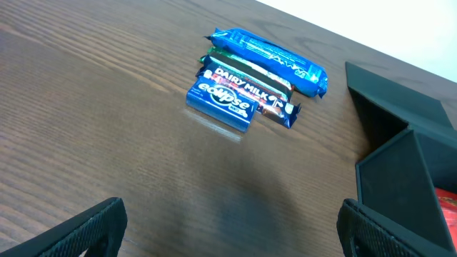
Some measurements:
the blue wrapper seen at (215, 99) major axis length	3.0 inches
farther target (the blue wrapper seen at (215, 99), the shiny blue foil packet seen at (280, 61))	The shiny blue foil packet
